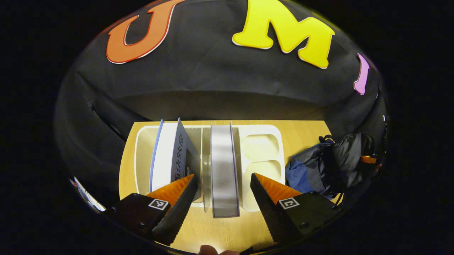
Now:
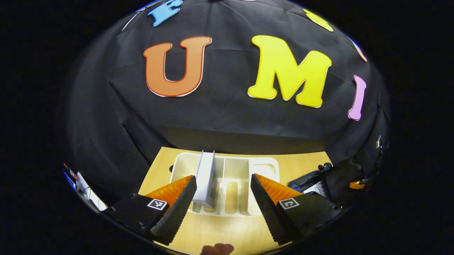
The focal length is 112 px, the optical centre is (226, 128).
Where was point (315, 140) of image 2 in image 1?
[315, 106]
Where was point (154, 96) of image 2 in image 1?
[114, 65]
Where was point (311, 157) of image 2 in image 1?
[310, 126]
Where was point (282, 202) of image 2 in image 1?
on the gripper
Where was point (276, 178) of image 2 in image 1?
[277, 154]
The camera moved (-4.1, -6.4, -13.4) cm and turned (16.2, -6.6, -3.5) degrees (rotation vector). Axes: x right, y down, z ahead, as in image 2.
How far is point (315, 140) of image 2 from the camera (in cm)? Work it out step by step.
Match in image 1: (315, 106)
Lens distortion: too large to triangulate
Estimated depth ≈ 49.6 cm
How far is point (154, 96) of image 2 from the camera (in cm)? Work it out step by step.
Match in image 1: (114, 65)
Lens distortion: too large to triangulate
Estimated depth ≈ 40.6 cm
